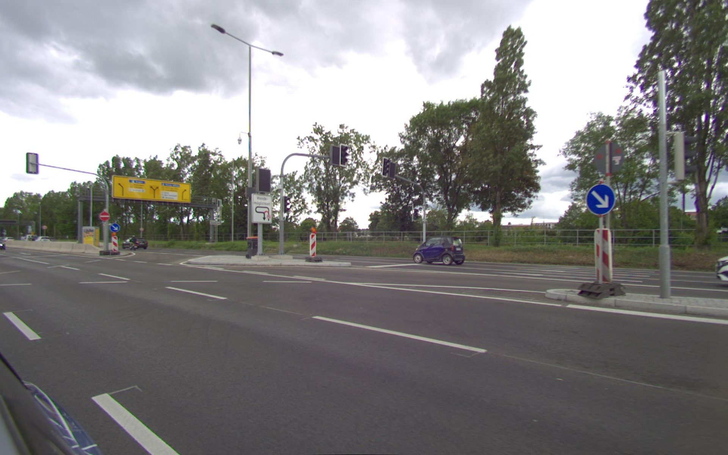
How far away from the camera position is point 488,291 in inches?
349

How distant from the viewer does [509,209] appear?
3293 centimetres

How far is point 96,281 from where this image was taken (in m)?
12.3

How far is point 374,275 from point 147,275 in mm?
8211

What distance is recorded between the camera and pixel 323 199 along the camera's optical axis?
46813 mm

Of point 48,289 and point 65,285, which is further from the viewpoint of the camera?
point 65,285

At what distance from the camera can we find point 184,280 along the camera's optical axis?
12238mm

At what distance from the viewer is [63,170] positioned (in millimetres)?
25173

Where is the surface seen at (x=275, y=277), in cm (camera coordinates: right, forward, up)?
(-276, 1255, -165)

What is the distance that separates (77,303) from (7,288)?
193 inches

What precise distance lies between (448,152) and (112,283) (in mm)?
29565

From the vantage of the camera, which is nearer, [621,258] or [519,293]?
[519,293]

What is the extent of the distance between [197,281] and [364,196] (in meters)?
37.1

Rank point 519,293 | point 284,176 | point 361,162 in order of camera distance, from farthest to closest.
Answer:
point 361,162, point 284,176, point 519,293

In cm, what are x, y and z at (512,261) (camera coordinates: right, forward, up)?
(993, 2433, -221)

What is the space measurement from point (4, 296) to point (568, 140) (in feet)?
113

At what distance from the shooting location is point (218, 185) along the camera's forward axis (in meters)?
58.9

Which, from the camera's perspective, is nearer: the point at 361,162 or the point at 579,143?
the point at 579,143

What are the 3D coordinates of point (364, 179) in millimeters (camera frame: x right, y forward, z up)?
(736, 47332, 5665)

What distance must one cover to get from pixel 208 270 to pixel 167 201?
124ft

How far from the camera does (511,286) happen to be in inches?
391

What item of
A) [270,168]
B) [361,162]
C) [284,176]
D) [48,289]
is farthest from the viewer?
[270,168]

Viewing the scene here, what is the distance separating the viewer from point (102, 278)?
509 inches
